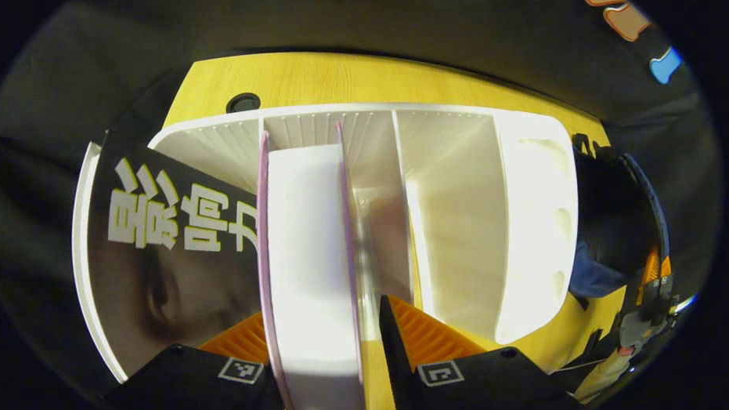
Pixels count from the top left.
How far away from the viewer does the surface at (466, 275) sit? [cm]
23 cm

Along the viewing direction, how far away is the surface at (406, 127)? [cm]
17 cm

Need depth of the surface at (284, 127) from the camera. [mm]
138 mm

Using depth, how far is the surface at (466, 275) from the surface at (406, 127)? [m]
0.17 m

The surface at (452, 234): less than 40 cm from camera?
yes

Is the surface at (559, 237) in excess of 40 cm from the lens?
no

